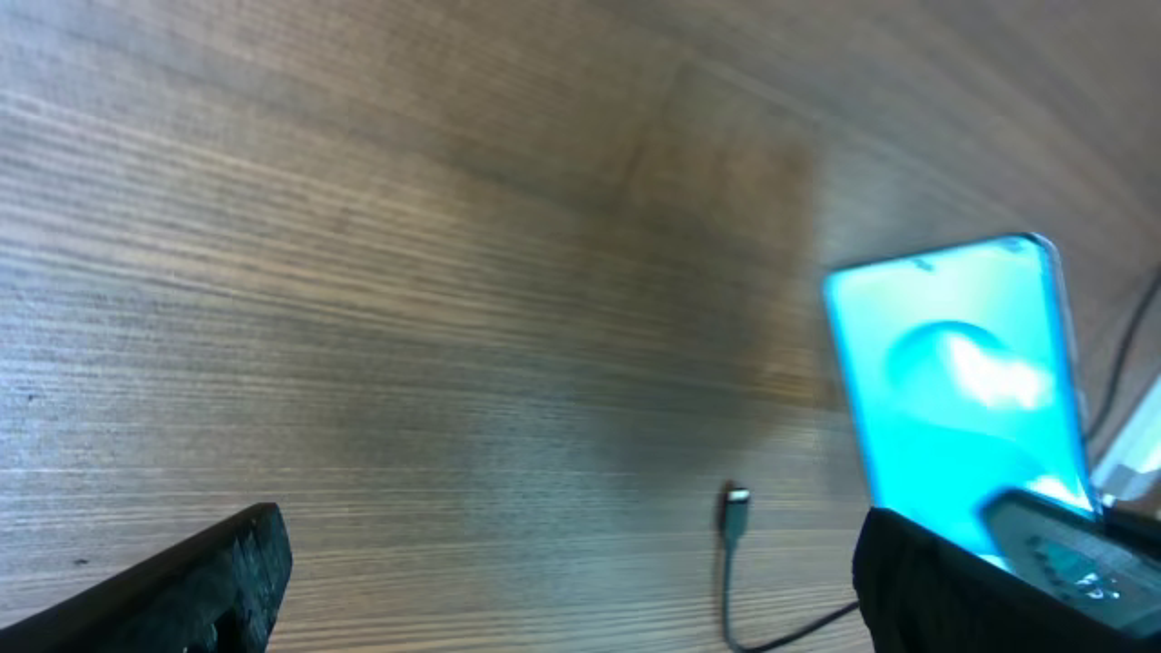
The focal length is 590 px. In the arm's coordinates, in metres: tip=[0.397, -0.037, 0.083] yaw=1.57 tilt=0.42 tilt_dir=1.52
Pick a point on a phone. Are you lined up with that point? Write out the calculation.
Phone: pixel (998, 438)
Spot straight below the gripper: (443, 302)
Error right in the picture ≈ 0.184 m
Error up in the picture ≈ -0.060 m
Picture right, in the arm's axes = (cos(yaw), sin(yaw)) = (cos(1.57), sin(1.57)) = (0.001, 1.000)
Picture up, in the arm's axes = (-sin(yaw), cos(yaw)) = (-1.000, 0.001)
Move = error right · picture right + error up · picture up = 0.184 · (0.001, 1.000) + (-0.060) · (-1.000, 0.001) = (0.060, 0.184) m
New position = tip + move = (0.397, -0.037) + (0.060, 0.184) = (0.457, 0.147) m
Distance to move = √(0.060² + 0.184²) = 0.194 m
Lined up (within 0.02 m)? 0.194 ≥ 0.02, so no
